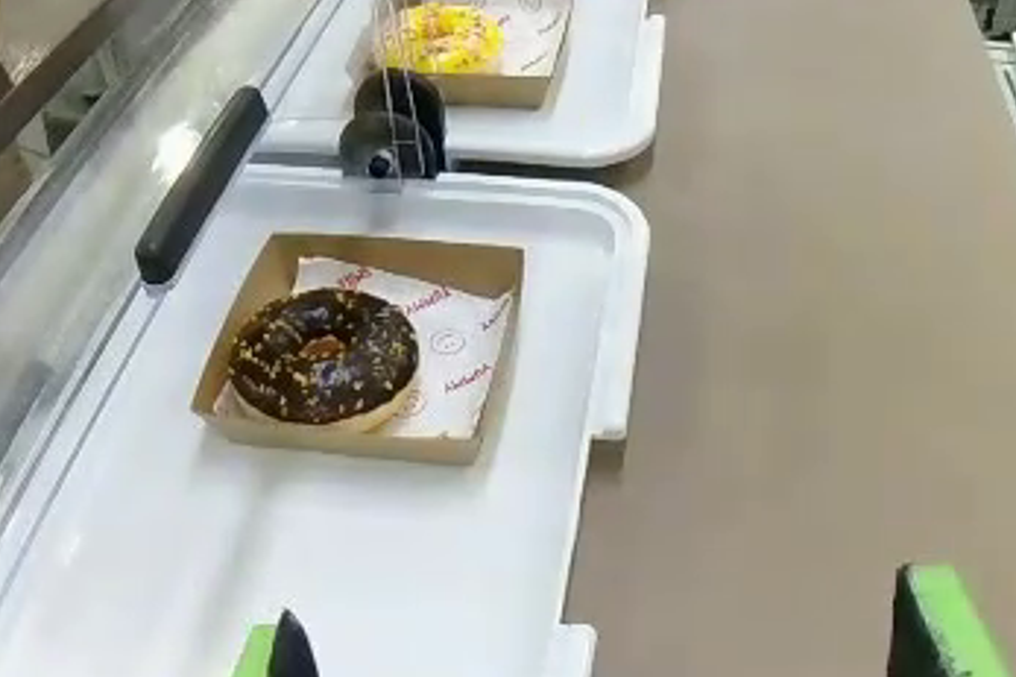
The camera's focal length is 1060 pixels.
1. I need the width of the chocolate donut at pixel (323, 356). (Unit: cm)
About 9.4 centimeters across.
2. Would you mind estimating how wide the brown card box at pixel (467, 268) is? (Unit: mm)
Roughly 149 millimeters.
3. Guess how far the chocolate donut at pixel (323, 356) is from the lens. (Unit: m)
It's 0.509 meters away.
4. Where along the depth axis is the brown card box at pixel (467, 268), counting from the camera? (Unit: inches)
The brown card box at pixel (467, 268) sits about 22.1 inches away.
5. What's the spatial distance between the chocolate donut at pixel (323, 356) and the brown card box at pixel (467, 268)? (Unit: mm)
Roughly 96 millimeters.
